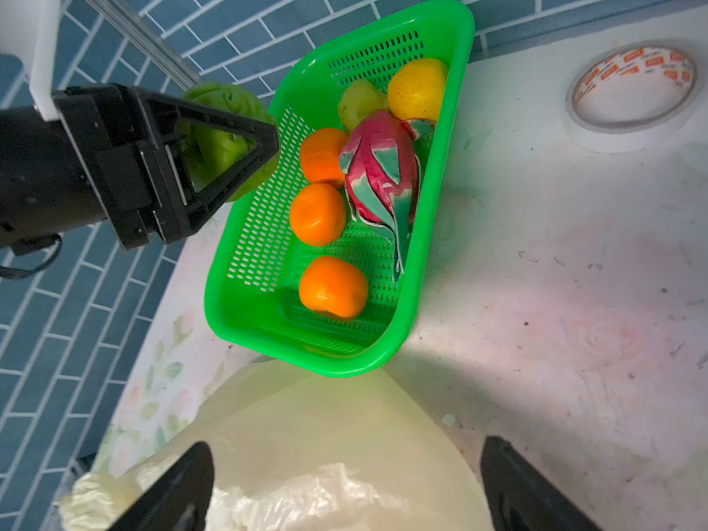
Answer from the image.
(1) How far away along the pointing direction is the green fruit seen at (x=364, y=98) from the gripper fingertips? Reply in plain English.
Solution: 378 mm or so.
(2) In this image, how far are the gripper's fingertips from the orange fruit seen at (x=333, y=287)? Reply in plain English.
Solution: Around 230 mm to the orange fruit seen at (x=333, y=287).
(3) Is the target, the green fruit seen at (x=364, y=98), left or right of where the fingers are? Reply in plain English.
Solution: I'm going with right.
(4) What's the tool-frame vertical offset between the gripper's line and the green fruit seen at (x=364, y=98)? Reply in plain English.
Solution: Roughly 98 mm up.
